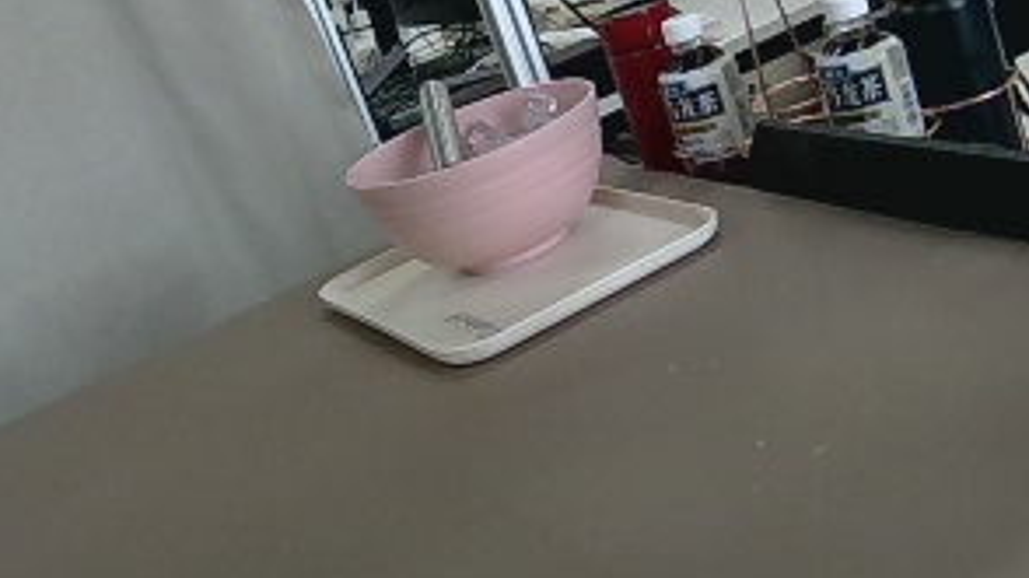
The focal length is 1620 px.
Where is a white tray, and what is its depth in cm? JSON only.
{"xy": [463, 320], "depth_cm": 110.2}
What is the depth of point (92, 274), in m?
1.837
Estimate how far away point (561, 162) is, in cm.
115.3
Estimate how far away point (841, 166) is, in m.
1.059
